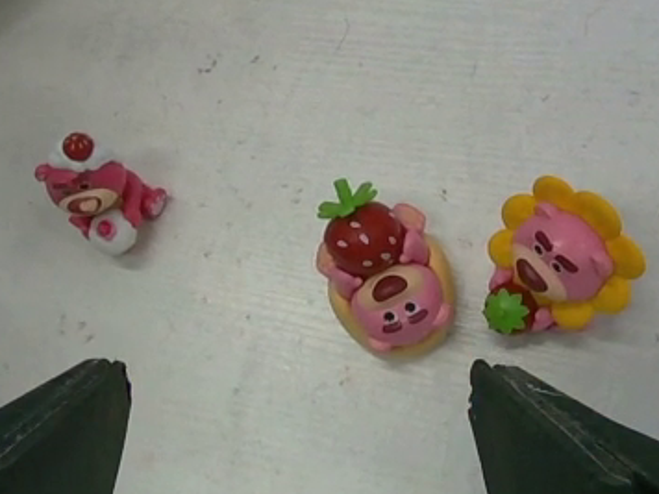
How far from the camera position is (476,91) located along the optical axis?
34.2 centimetres

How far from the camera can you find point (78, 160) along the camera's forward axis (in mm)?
312

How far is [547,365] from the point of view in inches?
11.86

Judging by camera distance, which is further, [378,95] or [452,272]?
[378,95]

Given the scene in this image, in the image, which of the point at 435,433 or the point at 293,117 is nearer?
the point at 435,433

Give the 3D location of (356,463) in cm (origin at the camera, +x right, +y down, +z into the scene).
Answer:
(1.1, 9.2, 30.7)

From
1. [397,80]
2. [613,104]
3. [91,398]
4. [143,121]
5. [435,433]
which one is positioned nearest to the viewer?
[91,398]

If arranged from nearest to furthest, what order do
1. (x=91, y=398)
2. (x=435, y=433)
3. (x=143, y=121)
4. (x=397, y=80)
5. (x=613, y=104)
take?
(x=91, y=398)
(x=435, y=433)
(x=613, y=104)
(x=397, y=80)
(x=143, y=121)

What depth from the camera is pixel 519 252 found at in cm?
27.3

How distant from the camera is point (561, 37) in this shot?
34.1cm

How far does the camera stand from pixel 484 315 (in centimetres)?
31.2

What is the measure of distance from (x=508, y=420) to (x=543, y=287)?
153mm

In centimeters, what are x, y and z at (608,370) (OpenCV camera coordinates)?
(11.2, 5.0, 29.6)

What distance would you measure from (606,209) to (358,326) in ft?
0.349

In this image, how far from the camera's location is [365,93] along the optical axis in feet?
1.165

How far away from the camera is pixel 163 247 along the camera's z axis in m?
0.356

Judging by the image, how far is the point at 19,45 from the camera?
413mm

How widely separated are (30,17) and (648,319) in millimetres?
363

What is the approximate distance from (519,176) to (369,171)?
68mm

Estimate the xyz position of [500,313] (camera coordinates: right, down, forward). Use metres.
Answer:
(0.066, 0.026, 0.284)

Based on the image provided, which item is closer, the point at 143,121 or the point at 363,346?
the point at 363,346

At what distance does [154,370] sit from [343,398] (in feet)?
0.300

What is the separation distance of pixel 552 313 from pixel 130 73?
0.251 m
